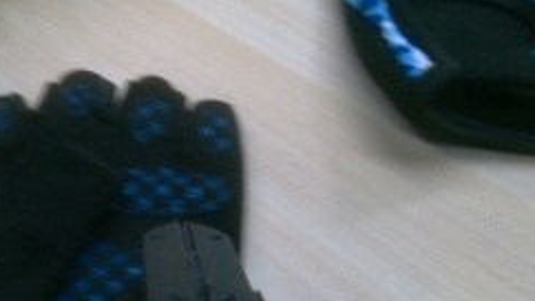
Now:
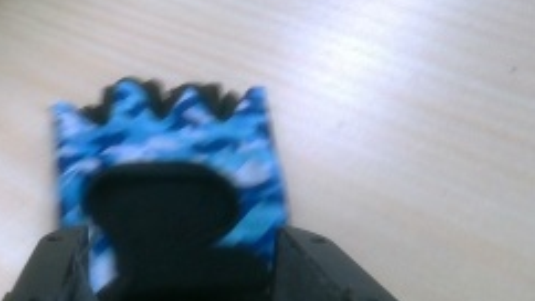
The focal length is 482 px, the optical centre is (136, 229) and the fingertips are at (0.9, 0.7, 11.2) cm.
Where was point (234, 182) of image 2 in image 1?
out of view
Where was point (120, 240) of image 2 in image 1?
[437, 35]
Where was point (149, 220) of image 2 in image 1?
[453, 27]
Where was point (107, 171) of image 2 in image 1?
out of view
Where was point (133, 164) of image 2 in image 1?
out of view
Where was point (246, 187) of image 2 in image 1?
out of view
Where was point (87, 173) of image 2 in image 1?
out of view
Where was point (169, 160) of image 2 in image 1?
out of view
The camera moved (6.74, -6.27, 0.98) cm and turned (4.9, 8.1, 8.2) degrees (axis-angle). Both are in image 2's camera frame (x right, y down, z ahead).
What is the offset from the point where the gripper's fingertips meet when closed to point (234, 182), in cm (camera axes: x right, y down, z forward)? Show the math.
In image 1: out of view, so can't triangulate
Estimated depth ≈ 17.9 cm
Right of the camera = (x − centre x) × depth / focal length = (234 − 136) × 17.9 / 482 = 3.6 cm
Down from the camera = (y − centre y) × depth / focal length = (182 − 229) × 17.9 / 482 = -1.7 cm
Offset = (right, down, depth) − fingertips = (3.6, -1.7, 17.9) − (0.9, 0.7, 11.2) = (2.7, -2.4, 6.7) cm
Between the fingers? no
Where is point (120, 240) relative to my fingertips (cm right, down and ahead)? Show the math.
In image 1: (437, 35)
Lens distortion: small
Without the rotation = (437, 35) rotated by (-4.9, -8.1, -8.2) degrees = (318, 61)
Disparity in x = 318 − 120 = 198 px
Pixels from centre = 318 − 136 = 182 px
Depth = (focal length × move right − pixels from centre × move ahead) / disparity = (482 × 6.74 − 182 × 0.98) / 198 = (3248.68 − 178.36) / 198 = 3070.32 / 198 = 15.5 cm
Right of the camera = (x − centre x) × depth / focal length = (120 − 136) × 15.5 / 482 = -0.5 cm
Down from the camera = (y − centre y) × depth / focal length = (240 − 229) × 15.5 / 482 = 0.4 cm
Offset = (right, down, depth) − fingertips = (-0.5, 0.4, 15.5) − (0.9, 0.7, 11.2) = (-1.4, -0.3, 4.3) cm
Between the fingers? no
